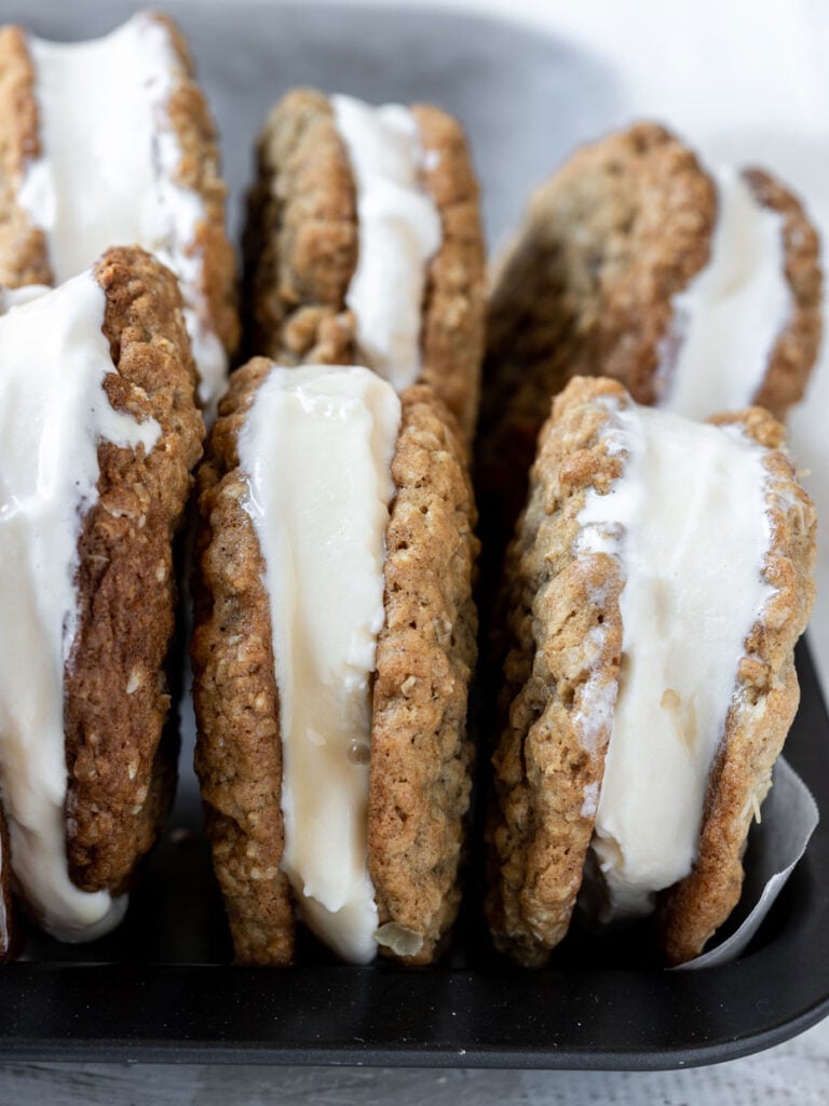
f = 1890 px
What distance separates the sandwich cookie at (333, 659) from the cream filling at (323, 617)? Report lengths in millimetres.
5 mm
Does the gap between the lens and the point at (254, 692) exceed 400 mm?
(1) Yes (2) No
2
Estimate the distance from the camera to the cream filling at (323, 617).
(1) 116 mm (2) 495 mm (3) 240 mm (4) 56 mm
3
Between the oatmeal cookie at (399, 690) and the point at (254, 692), how far is it?
(1) 36 mm (2) 137 mm (3) 18 mm (4) 70 mm
3
